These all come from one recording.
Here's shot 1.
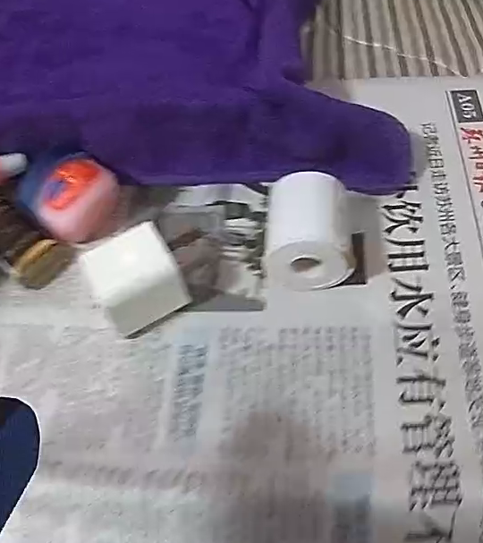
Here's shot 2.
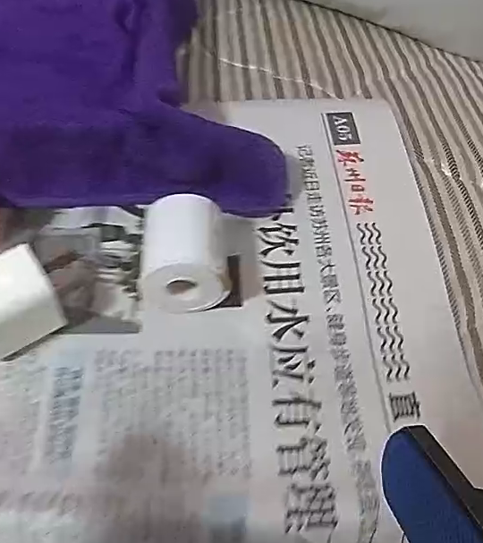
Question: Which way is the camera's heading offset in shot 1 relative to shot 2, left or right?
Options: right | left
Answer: left

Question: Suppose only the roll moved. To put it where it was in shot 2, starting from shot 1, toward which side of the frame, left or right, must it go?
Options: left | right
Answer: left

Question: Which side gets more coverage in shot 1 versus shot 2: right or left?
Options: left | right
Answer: left

